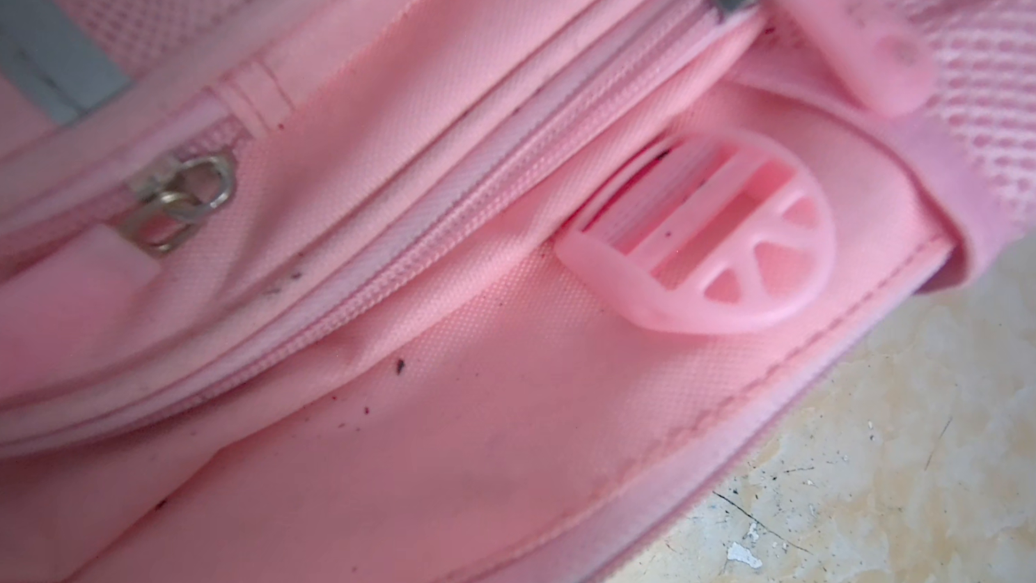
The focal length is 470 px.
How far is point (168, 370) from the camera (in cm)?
8.0
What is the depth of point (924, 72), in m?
0.07
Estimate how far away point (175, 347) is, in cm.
8.0
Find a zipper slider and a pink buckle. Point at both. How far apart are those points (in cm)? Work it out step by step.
Zipper slider: at (870, 47), depth ≈ 7.0 cm
Pink buckle: at (731, 197), depth ≈ 7.5 cm
Gap across the image ≈ 2.7 cm
Depth gap = 7.5 − 7.0 = 0.5 cm
Total distance = √(gap across the image² + depth gap²) = √(2.7² + 0.5²) = 2.7 cm
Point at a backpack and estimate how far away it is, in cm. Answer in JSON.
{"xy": [355, 258], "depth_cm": 8.1}
